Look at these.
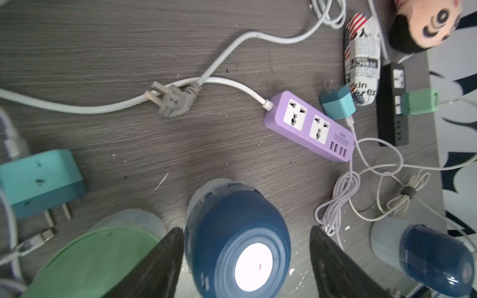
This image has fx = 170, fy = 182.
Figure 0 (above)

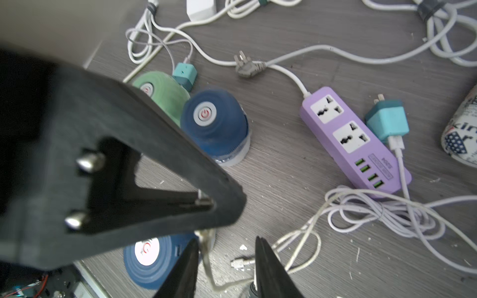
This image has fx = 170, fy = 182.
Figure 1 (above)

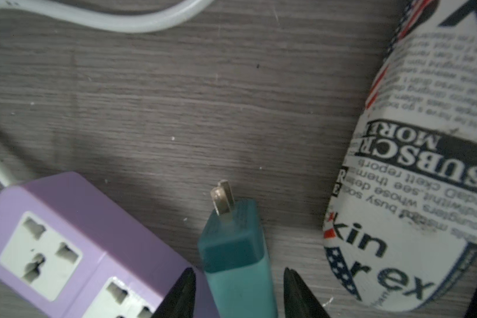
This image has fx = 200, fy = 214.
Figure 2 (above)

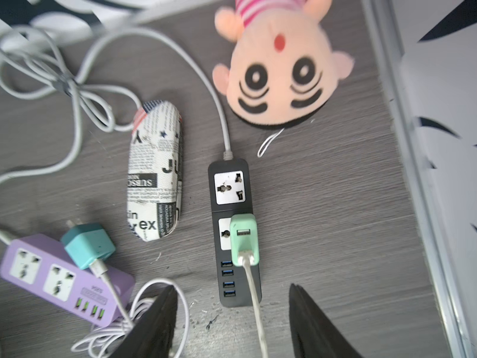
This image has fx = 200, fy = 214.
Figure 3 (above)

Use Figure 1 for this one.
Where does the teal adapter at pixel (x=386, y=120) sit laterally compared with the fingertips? Laterally, the teal adapter at pixel (x=386, y=120) lies away from the gripper tips by 199 millimetres to the right.
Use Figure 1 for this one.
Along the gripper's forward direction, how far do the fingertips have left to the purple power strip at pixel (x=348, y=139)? In the gripper's forward direction, the gap from the tips to the purple power strip at pixel (x=348, y=139) measures 150 millimetres.
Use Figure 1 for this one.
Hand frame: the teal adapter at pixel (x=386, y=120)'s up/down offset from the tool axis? In the tool frame, the teal adapter at pixel (x=386, y=120)'s up/down displacement from the approach line is 24 millimetres up.
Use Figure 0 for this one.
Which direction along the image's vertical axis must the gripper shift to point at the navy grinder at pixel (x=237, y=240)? Per the wrist feed, pointing the jaws at the navy grinder at pixel (x=237, y=240) needs a move down.
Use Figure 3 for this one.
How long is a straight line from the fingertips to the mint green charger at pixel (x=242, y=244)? Distance from the claw tips to the mint green charger at pixel (x=242, y=244) is estimated at 89 millimetres.
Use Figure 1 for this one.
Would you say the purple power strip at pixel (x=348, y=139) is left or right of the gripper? Relative to my fingers, the purple power strip at pixel (x=348, y=139) is on my right.
